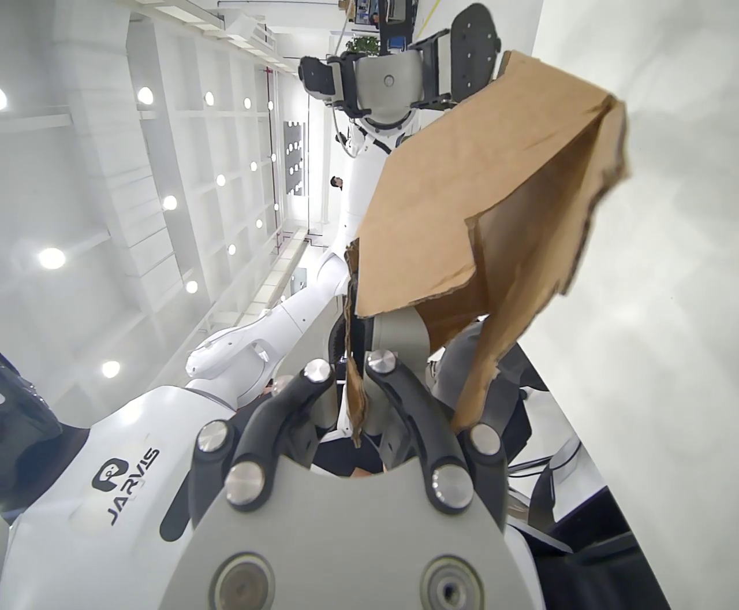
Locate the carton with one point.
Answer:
[491,201]

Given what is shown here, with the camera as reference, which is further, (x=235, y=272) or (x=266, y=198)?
(x=266, y=198)

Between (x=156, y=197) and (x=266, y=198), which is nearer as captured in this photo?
(x=156, y=197)

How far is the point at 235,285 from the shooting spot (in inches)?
235.91

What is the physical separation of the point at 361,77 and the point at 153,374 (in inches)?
219.19

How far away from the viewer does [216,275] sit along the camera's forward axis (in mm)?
5555

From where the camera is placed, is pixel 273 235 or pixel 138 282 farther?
pixel 273 235

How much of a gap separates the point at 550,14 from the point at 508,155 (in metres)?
0.572

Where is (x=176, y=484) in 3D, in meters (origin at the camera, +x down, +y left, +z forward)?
(0.194, 0.184, 0.275)

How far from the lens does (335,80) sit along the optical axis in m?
0.208

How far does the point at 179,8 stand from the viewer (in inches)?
132.32

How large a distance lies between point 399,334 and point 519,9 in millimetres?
2501

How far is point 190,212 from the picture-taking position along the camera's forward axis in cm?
459.7

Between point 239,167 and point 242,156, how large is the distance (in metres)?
0.257

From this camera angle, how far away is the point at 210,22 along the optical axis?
385.6 centimetres

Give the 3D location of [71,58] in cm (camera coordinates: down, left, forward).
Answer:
(-279.0, 330.2, 282.1)

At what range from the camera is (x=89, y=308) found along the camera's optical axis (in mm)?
3600

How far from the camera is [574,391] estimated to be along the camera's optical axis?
33.3cm
